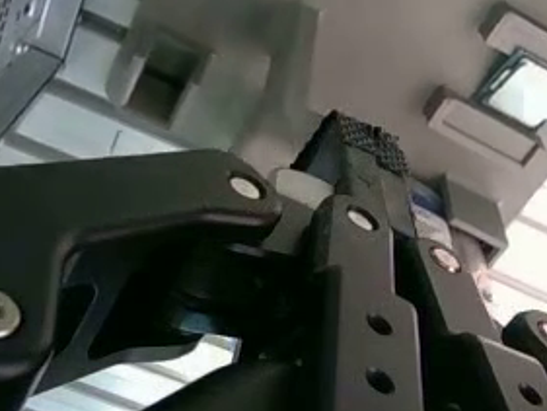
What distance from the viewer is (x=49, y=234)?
0.089 metres

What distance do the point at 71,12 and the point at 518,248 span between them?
26.2cm

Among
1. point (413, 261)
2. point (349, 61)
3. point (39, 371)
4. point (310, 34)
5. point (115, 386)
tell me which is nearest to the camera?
point (39, 371)

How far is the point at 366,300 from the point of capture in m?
0.101

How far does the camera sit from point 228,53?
1.201ft

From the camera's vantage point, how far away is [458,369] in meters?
0.105

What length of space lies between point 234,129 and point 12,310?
1.027 ft

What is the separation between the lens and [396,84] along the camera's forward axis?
0.366m

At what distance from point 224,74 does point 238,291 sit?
0.269 m

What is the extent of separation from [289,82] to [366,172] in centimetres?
13.3

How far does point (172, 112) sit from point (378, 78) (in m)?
0.099

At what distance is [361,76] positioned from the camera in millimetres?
365

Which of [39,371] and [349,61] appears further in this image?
[349,61]

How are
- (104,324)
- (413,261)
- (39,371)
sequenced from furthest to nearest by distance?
(413,261)
(104,324)
(39,371)

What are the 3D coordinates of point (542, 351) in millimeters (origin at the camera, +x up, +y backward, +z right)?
(-22, -116, 41)

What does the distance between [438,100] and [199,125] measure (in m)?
0.118

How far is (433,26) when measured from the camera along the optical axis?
0.350 m

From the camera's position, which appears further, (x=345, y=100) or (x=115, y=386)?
(x=115, y=386)

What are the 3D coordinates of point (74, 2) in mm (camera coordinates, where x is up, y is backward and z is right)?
(93, -356, -91)

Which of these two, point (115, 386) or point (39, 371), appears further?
point (115, 386)

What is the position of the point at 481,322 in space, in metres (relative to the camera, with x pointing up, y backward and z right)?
(-0.018, -0.118, 0.032)

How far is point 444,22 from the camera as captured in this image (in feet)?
1.143

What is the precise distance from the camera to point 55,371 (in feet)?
0.322
